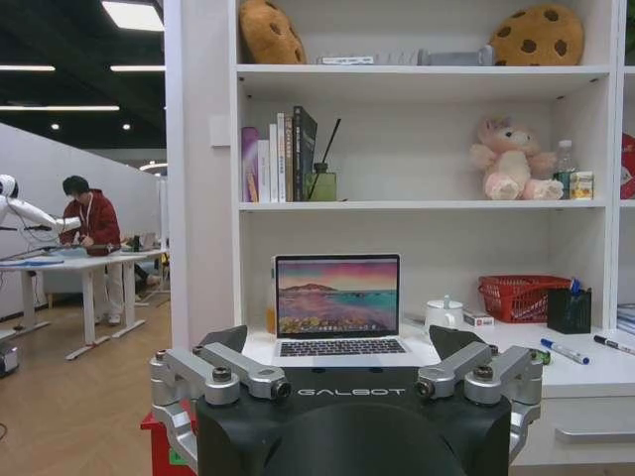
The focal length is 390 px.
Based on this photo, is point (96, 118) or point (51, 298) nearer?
point (51, 298)

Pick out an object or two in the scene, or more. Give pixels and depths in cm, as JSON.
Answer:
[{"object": "laptop", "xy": [337, 306], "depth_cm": 95.0}]

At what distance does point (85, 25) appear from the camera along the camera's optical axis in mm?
5246

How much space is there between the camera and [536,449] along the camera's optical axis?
698mm

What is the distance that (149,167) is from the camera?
20.854 feet

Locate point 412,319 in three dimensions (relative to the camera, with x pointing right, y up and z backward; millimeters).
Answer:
(266, -217, -1113)

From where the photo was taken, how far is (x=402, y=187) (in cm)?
125.0

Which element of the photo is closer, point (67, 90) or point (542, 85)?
point (542, 85)

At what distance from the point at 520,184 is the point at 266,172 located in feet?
2.348

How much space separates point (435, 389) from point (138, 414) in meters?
2.438

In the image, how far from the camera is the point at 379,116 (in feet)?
4.051

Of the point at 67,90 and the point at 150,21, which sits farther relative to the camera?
the point at 67,90

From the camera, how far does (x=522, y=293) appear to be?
1089 millimetres

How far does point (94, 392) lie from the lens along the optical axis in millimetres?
2452

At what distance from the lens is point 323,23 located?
122.6cm

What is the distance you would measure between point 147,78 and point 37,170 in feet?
7.988

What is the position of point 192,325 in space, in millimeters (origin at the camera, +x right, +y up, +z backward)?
(-406, -265, -1260)

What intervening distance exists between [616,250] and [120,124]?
7007 millimetres
